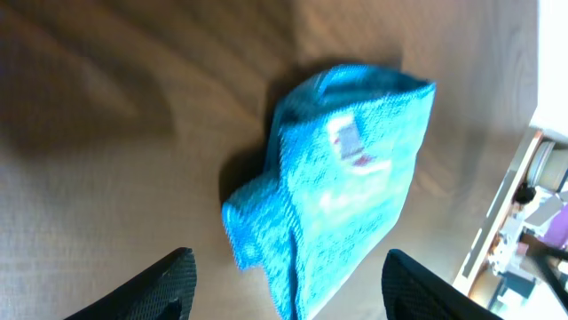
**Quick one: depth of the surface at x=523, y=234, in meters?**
~1.550 m

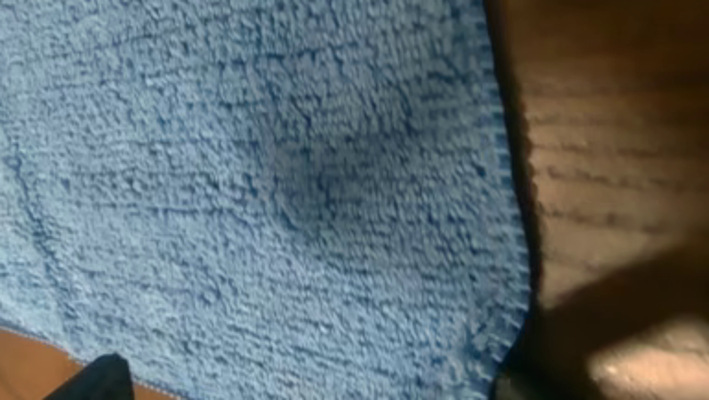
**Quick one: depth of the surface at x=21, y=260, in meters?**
~0.187 m

